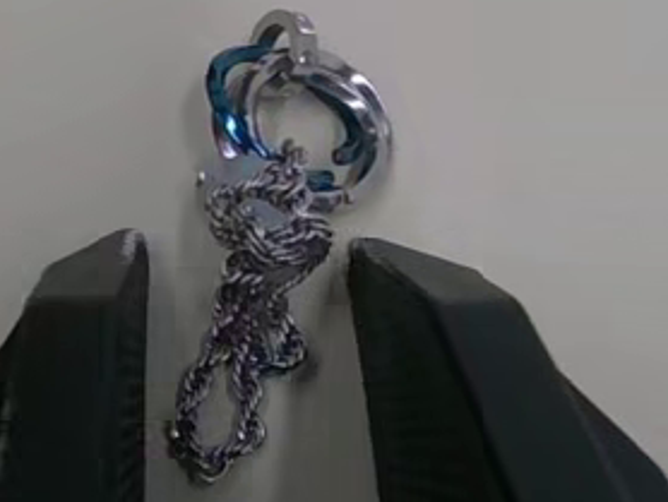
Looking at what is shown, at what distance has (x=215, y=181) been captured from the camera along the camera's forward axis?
104 mm

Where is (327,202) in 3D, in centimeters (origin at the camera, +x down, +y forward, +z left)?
(-0.5, 10.5, 0.1)

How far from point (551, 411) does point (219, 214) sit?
1.71 inches

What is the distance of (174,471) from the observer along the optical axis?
92 millimetres

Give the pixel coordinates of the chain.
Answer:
[267,243]

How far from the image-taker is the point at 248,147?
0.341 feet

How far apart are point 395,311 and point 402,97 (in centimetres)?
3.9

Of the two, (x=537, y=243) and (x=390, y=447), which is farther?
(x=537, y=243)

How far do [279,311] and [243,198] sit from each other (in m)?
0.01

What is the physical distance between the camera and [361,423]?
3.89 inches

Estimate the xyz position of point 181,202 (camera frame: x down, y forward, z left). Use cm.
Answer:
(-0.5, 10.5, 1.7)

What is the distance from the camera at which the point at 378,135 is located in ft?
0.36

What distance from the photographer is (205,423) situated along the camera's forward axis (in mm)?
94

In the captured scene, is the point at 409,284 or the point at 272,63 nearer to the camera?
the point at 409,284

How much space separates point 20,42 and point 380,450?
64 millimetres

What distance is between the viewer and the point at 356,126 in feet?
0.36

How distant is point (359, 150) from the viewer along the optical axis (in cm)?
10.8

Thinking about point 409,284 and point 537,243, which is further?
point 537,243
